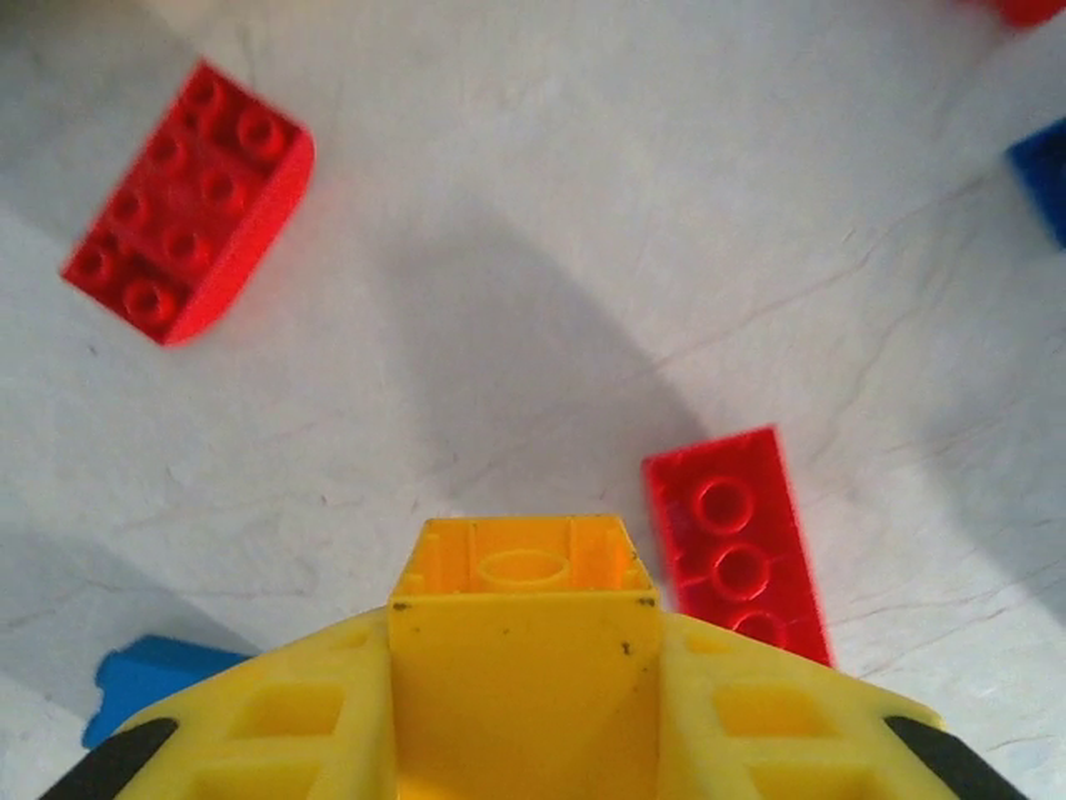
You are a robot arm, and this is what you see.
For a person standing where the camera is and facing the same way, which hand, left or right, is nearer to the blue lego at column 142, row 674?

left

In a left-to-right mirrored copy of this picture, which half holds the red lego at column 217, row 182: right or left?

right

